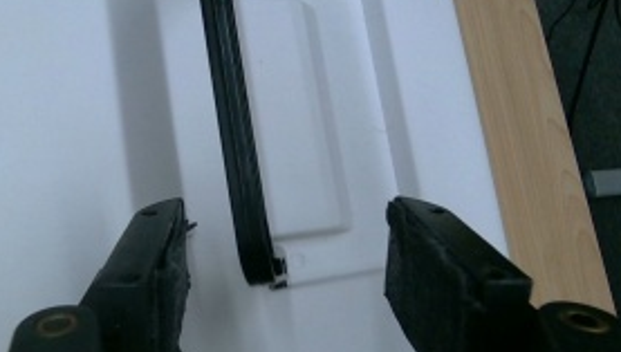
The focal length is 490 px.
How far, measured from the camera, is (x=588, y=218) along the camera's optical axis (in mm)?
409

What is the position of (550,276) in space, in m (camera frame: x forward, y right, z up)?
(0.381, 0.175, -0.075)

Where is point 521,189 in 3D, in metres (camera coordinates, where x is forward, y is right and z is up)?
(0.388, 0.156, -0.011)

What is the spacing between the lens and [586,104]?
1.400 meters

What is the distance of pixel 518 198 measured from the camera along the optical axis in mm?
385

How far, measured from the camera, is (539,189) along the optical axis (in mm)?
395

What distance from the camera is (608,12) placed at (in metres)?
1.507

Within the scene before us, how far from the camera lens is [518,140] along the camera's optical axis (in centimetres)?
39.7

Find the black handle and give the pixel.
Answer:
(232,110)

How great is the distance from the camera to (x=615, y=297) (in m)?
1.306

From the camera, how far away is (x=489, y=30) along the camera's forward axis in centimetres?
40.7
